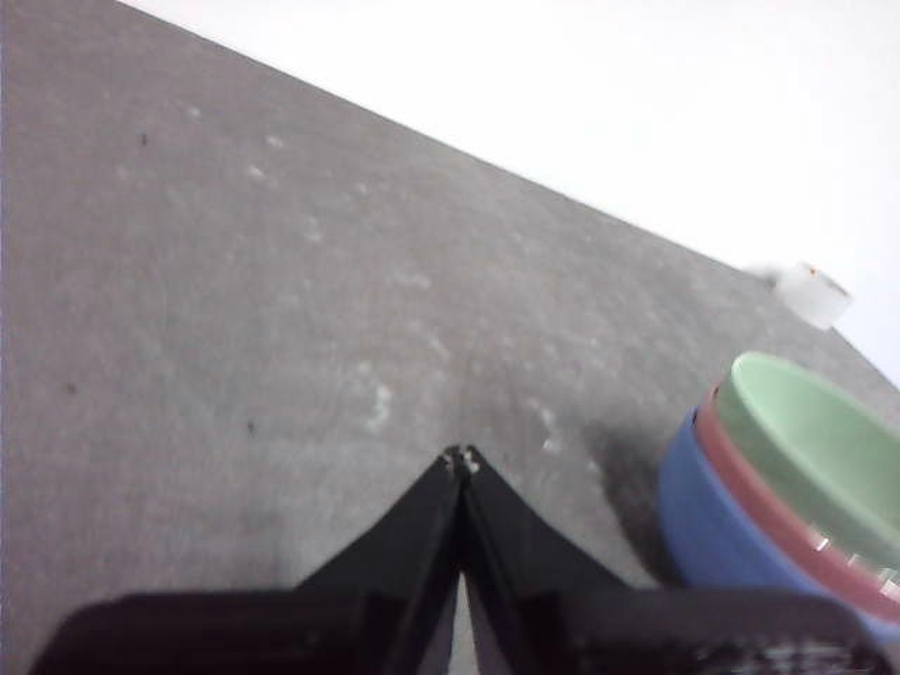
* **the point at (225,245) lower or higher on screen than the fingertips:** higher
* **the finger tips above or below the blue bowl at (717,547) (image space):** above
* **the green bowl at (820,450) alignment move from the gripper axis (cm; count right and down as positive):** [22.7, 13.7]
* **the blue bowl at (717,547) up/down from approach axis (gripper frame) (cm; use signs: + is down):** 13.4
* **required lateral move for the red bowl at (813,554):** right
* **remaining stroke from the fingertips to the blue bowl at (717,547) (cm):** 14.3
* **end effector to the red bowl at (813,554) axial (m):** 0.121
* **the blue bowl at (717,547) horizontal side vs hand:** right
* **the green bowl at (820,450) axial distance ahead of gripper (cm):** 24.0
